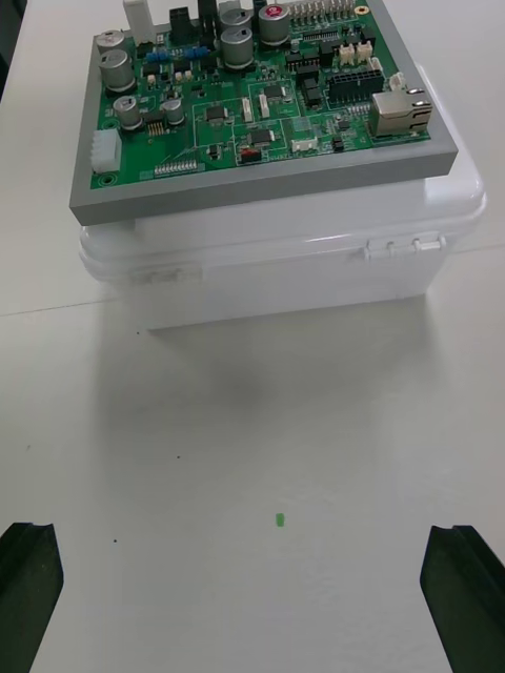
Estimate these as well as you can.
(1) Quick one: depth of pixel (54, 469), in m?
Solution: 0.300
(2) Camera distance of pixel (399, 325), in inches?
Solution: 13.0
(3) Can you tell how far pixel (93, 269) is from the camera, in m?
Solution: 0.258
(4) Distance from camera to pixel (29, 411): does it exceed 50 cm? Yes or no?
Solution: No.
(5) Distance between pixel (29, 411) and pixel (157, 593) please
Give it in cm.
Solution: 16.6
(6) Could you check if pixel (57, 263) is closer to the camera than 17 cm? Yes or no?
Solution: No.
